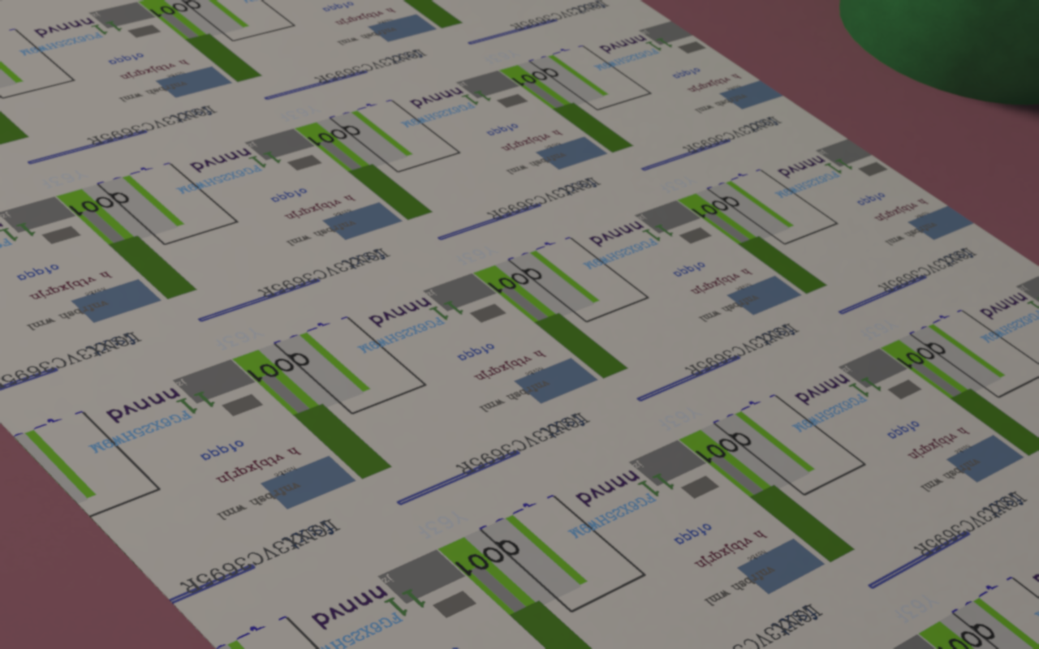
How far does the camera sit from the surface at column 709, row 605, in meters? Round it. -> The depth is 0.36 m.
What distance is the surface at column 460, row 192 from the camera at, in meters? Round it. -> It's roughly 0.44 m from the lens.
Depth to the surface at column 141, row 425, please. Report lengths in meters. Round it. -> It's roughly 0.37 m from the lens.
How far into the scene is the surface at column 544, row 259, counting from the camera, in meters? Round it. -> 0.43 m, roughly.
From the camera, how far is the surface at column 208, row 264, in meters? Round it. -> 0.41 m.
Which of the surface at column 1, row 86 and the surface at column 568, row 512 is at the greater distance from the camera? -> Probably the surface at column 1, row 86.
